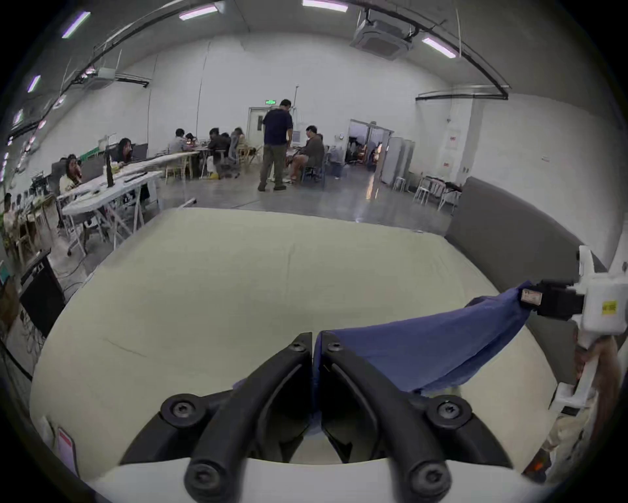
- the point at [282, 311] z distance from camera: 493 mm.
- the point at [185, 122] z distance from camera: 4626 mm.
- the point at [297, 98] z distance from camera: 4857 mm.
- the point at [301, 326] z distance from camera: 459 mm.
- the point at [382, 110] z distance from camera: 5209 mm.
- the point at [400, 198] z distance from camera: 4885 mm.
